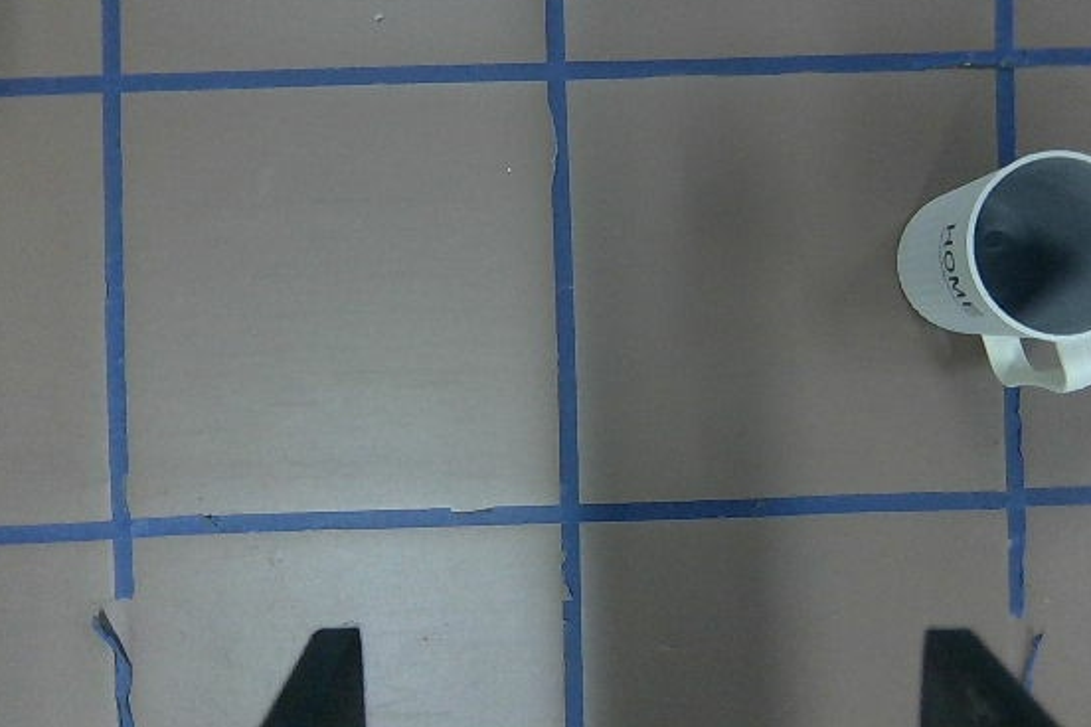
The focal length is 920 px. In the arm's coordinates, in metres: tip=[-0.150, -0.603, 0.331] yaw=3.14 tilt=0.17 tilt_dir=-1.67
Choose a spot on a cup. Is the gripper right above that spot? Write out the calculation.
Cup: at (1036, 249)
Where the gripper would land: (584, 464)
Gap right in the picture ≈ 0.238 m
Gap up in the picture ≈ 0.107 m
Picture right, in the arm's axes = (cos(yaw), sin(yaw)) = (cos(3.14), sin(3.14)) = (-1.000, 0.002)
Picture up, in the arm's axes = (-sin(yaw), cos(yaw)) = (-0.002, -1.000)
Move = gap right · picture right + gap up · picture up = 0.238 · (-1.000, 0.002) + 0.107 · (-0.002, -1.000) = (-0.238, -0.107) m
Target = tip + move = (-0.150, -0.603) + (-0.238, -0.107) = (-0.388, -0.710) m
Length of the move = √((-0.238)² + (-0.107)²) = 0.261 m
Lined up (within 0.02 m)? 0.261 ≥ 0.02, so no
